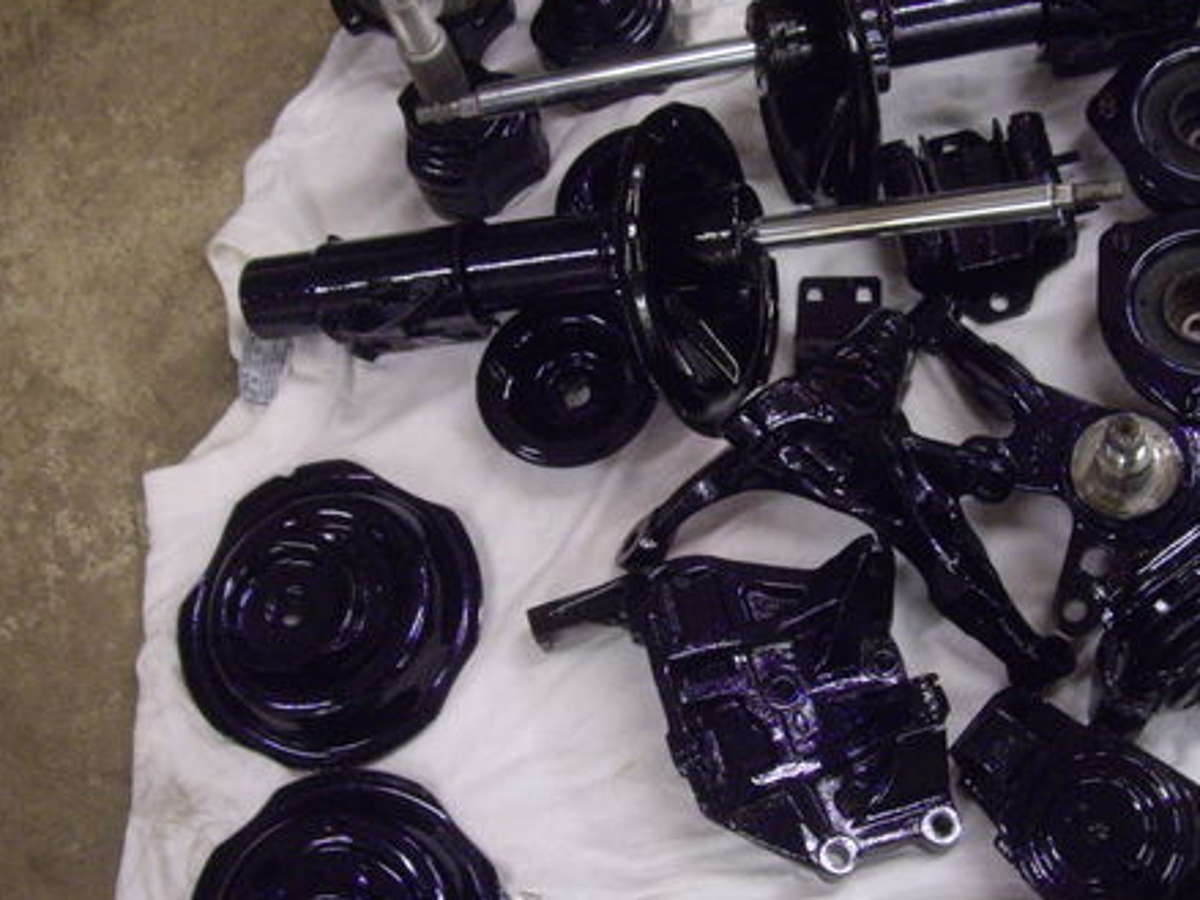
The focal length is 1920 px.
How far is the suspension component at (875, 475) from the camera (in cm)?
109.8
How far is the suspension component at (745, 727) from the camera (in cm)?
108.4
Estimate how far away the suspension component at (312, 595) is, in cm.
114.9
